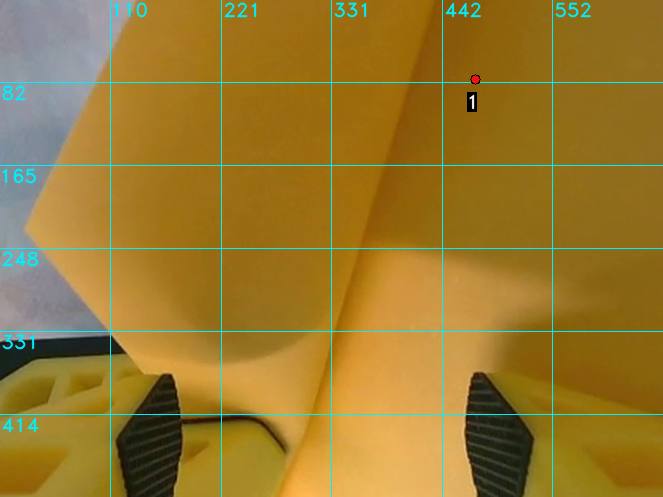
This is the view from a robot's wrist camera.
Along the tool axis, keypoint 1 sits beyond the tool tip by 1.1 centimetres.
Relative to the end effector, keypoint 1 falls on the right.
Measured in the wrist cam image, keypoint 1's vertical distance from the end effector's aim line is 4.8 centimetres up.
